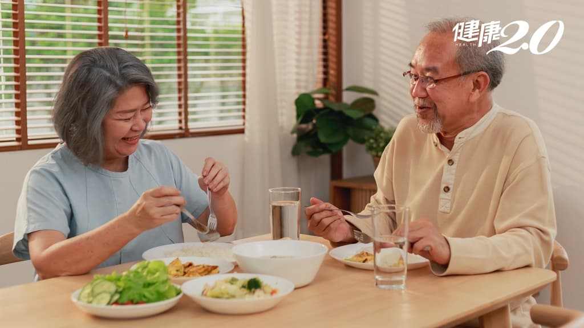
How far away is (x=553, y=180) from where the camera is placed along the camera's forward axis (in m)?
3.65

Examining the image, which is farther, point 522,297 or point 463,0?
point 463,0

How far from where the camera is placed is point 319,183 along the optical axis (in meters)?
4.71

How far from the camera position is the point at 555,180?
3643 millimetres

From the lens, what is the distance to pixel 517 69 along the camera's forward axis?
3752 millimetres

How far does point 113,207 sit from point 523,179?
1167 mm

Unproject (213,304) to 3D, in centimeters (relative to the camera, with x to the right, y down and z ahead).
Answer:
(-15, 27, 138)

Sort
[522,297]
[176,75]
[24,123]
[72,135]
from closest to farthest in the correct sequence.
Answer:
[522,297]
[72,135]
[24,123]
[176,75]

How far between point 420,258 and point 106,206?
0.91m

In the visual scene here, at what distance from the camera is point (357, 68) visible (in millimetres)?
4633

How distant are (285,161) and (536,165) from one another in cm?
263

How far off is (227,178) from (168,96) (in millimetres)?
1950

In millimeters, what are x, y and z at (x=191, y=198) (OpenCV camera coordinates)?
(-332, 114, 2324)

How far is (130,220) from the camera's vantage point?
1.68 metres

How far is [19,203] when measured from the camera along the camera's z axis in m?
1.93

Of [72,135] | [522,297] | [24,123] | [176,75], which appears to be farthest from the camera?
[176,75]

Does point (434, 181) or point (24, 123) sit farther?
point (24, 123)

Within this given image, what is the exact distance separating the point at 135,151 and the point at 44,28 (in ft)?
5.05

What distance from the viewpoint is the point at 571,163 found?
357cm

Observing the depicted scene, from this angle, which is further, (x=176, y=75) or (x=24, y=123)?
(x=176, y=75)

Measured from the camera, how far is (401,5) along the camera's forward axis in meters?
4.29

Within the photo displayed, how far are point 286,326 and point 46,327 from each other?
46 centimetres

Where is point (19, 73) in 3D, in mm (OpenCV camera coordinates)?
(-1293, -429, 3344)
